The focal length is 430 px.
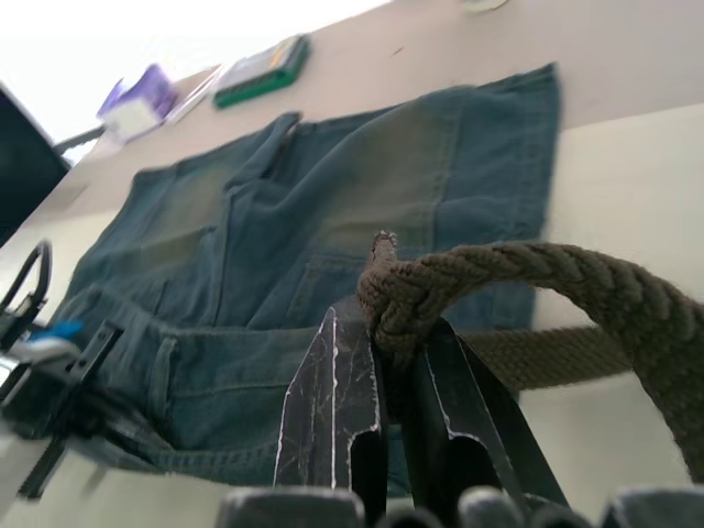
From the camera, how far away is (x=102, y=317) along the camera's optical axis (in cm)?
40.6

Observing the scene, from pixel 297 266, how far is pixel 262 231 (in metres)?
0.06

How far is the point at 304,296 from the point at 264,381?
0.217 ft

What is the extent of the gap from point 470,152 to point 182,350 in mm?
260

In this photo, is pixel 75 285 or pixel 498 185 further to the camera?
pixel 75 285

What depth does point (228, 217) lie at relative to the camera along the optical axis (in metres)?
0.39

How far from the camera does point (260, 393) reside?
271mm

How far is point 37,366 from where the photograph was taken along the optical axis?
0.28 meters

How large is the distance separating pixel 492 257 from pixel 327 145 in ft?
1.22

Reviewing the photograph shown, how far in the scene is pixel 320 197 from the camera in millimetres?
366

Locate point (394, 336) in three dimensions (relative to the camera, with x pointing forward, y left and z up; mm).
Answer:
(71, -7, -12)

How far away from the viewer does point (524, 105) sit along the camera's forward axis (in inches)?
12.91

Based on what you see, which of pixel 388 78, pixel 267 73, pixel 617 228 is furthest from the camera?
pixel 267 73

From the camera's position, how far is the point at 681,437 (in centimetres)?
6.7

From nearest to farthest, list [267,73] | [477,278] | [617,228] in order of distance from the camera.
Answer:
[477,278] < [617,228] < [267,73]

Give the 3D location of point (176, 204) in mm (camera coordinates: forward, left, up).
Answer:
(496, 202, 69)

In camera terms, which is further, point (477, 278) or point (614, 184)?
point (614, 184)

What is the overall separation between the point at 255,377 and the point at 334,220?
0.446 feet

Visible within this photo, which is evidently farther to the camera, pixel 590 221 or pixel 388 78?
pixel 388 78

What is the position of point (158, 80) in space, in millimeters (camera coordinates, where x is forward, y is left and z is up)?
(750, 338, 321)

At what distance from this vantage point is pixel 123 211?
54.9cm

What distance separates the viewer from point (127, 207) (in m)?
0.55

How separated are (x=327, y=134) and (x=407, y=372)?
1.274 ft
